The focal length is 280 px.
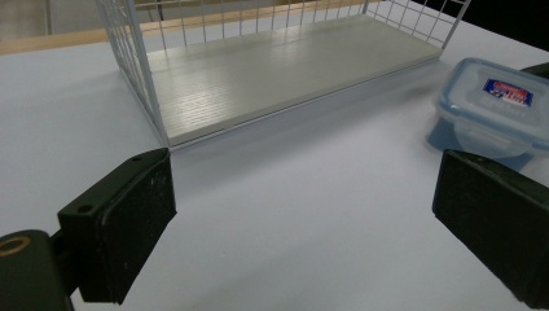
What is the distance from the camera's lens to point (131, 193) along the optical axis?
0.070 metres

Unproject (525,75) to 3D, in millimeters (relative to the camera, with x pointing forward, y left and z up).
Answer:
(267, -239, 76)

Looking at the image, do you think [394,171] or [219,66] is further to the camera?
[219,66]

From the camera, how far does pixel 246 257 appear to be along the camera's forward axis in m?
0.180

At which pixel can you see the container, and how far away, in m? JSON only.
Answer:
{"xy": [495, 103], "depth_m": 0.233}

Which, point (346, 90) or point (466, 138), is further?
point (346, 90)

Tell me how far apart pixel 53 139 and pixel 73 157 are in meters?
0.032

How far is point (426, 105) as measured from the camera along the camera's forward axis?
0.318m

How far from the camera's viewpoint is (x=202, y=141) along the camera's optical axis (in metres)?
0.249

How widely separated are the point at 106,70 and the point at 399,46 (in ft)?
1.251

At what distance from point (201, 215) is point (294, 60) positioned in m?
0.229

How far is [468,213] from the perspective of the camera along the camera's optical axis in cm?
8.1

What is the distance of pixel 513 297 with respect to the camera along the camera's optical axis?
174 millimetres

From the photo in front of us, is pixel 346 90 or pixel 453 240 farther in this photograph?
pixel 346 90

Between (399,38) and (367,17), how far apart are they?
82 mm

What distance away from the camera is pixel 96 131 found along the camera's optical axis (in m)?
0.246

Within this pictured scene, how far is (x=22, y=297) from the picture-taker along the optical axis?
45 mm

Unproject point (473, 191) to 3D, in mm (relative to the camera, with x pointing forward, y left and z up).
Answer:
(79, -56, -10)
